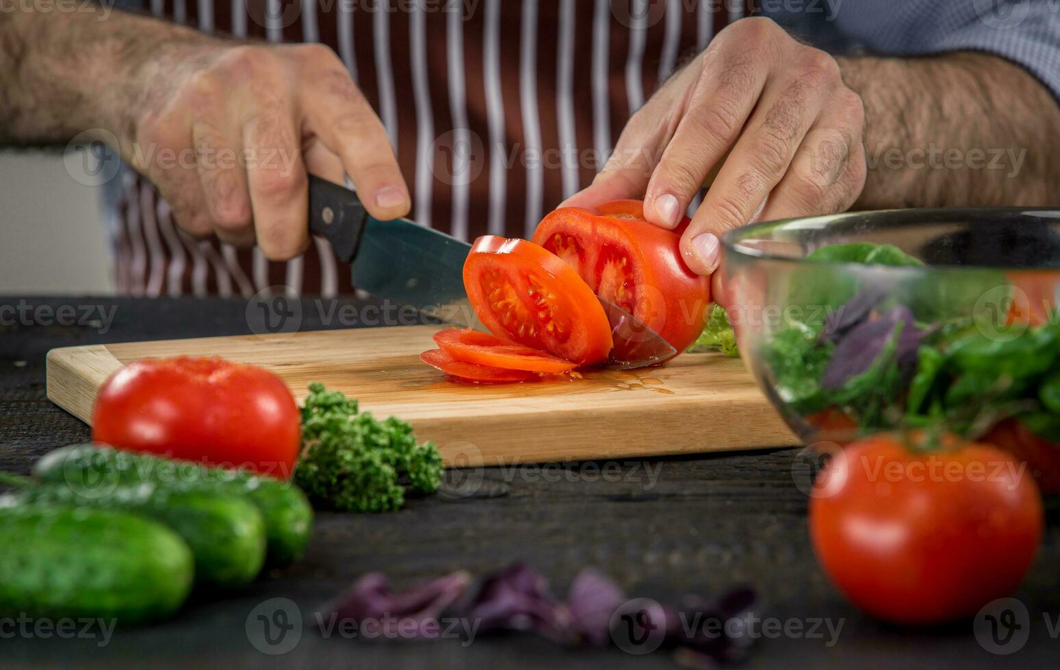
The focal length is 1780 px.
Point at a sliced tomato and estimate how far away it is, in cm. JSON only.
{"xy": [631, 266], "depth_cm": 82.4}
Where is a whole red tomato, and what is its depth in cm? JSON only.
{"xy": [924, 526], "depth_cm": 50.9}
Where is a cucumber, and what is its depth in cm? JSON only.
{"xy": [187, 476], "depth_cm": 56.0}
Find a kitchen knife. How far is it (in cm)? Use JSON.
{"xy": [436, 270], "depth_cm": 90.9}
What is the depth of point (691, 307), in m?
0.838
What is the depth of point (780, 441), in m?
0.750
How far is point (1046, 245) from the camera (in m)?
0.739
